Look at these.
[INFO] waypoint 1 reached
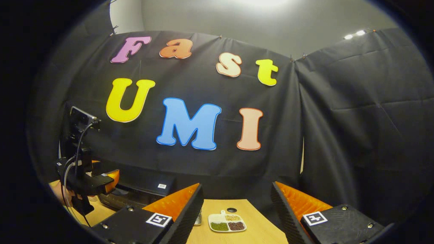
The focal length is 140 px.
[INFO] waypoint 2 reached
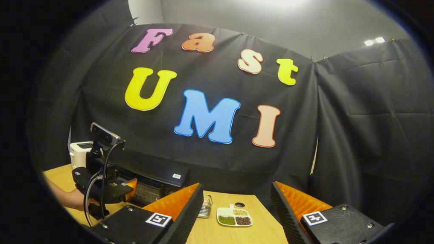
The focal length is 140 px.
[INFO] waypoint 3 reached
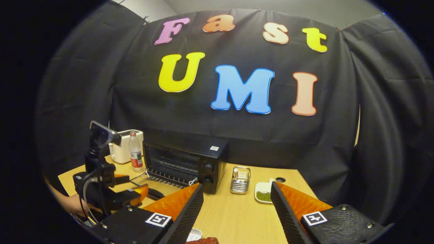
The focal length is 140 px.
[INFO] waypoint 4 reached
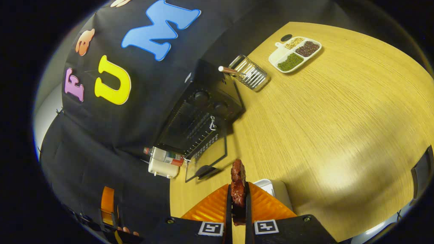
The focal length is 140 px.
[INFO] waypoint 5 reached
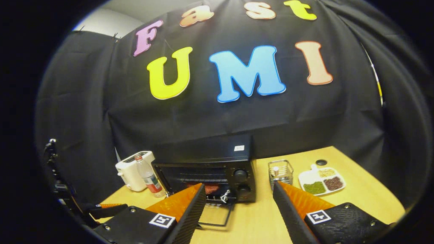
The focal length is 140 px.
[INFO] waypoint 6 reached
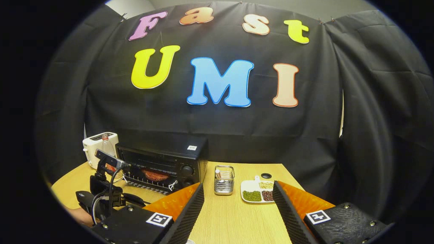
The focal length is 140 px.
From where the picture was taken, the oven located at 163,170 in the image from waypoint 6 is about 40.5 cm away.
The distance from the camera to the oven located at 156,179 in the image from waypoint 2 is 39.5 cm.
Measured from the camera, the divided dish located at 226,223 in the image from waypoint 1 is 41.6 cm away.
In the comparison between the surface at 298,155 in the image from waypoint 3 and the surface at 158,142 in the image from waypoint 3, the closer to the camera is the surface at 158,142 in the image from waypoint 3.
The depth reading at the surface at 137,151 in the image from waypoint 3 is 55.4 cm.
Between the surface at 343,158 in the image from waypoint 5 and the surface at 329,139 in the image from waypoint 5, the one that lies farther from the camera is the surface at 329,139 in the image from waypoint 5.
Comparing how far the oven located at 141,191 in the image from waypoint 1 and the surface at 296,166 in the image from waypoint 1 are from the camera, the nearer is the oven located at 141,191 in the image from waypoint 1.
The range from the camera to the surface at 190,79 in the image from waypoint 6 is 69.8 cm.
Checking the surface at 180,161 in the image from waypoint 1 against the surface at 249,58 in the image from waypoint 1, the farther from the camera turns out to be the surface at 249,58 in the image from waypoint 1.
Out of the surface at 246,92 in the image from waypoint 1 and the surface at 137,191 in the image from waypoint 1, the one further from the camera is the surface at 246,92 in the image from waypoint 1.
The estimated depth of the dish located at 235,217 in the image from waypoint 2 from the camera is 43.2 cm.
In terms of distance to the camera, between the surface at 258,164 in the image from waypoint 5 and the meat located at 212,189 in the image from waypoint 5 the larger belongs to the surface at 258,164 in the image from waypoint 5.
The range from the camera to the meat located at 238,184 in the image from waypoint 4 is 10.5 cm.
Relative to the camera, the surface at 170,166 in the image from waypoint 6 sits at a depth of 39.7 cm.
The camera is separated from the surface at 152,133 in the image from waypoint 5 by 79.7 cm.
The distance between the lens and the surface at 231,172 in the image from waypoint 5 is 32.7 cm.
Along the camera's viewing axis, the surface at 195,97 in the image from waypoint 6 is 70.6 cm out.
